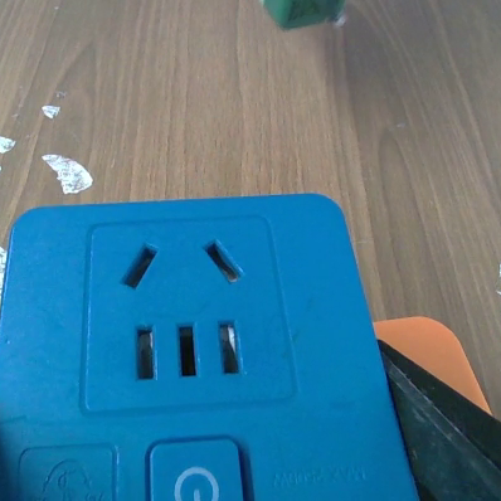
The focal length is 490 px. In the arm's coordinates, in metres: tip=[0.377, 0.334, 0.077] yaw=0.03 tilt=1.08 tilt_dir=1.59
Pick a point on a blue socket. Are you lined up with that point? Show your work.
Blue socket: pixel (185, 331)
Going straight down, the gripper lands at: (192, 370)
Gap right in the picture ≈ -0.001 m
Gap up in the picture ≈ 0.000 m
Picture right, in the arm's axes = (cos(yaw), sin(yaw)) = (cos(0.03), sin(0.03)) = (1.000, 0.030)
Picture up, in the arm's axes = (-sin(yaw), cos(yaw)) = (-0.030, 1.000)
Move = gap right · picture right + gap up · picture up = -0.001 · (1.000, 0.030) + 0.000 · (-0.030, 1.000) = (-0.001, 0.000) m
Goal = tip + move = (0.377, 0.334) + (-0.001, 0.000) = (0.376, 0.334) m
Distance to move = √((-0.001)² + 0.000²) = 0.001 m
Lined up (within 0.02 m)? 0.001 < 0.02, so yes
